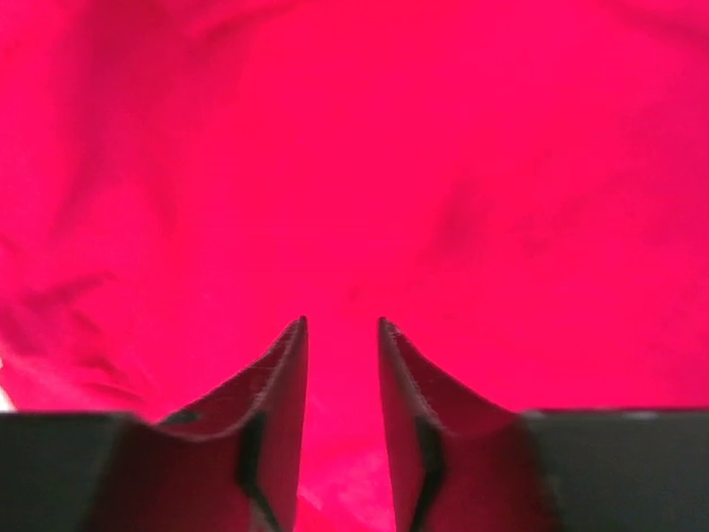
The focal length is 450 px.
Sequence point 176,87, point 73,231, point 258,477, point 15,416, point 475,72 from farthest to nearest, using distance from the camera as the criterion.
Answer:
point 73,231 → point 176,87 → point 475,72 → point 258,477 → point 15,416

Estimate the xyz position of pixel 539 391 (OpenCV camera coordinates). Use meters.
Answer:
(0.070, 0.047, 0.168)

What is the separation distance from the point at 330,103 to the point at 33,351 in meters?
0.18

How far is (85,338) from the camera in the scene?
0.20m

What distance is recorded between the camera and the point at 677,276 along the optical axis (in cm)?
15.1

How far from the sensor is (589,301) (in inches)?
6.25

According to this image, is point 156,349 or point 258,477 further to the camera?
point 156,349

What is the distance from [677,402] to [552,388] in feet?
0.14

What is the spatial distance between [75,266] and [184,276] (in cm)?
5.5

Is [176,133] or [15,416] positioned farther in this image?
[176,133]

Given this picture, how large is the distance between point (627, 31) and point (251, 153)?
5.26 inches

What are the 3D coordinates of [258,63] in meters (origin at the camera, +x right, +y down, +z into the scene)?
(-0.036, -0.076, 0.166)

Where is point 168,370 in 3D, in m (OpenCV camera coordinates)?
(-0.084, 0.047, 0.198)

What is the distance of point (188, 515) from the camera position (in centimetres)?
4.5

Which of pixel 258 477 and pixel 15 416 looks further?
pixel 258 477

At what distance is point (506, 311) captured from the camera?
0.542 ft

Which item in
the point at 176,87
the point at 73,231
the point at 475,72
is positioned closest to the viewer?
the point at 475,72

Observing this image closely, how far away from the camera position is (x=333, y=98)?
6.42 inches

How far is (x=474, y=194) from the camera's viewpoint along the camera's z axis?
0.16m

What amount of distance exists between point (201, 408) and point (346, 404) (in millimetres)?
114

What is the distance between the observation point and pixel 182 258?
187 millimetres

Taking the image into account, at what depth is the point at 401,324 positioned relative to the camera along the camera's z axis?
174mm

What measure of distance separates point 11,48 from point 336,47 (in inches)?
5.55
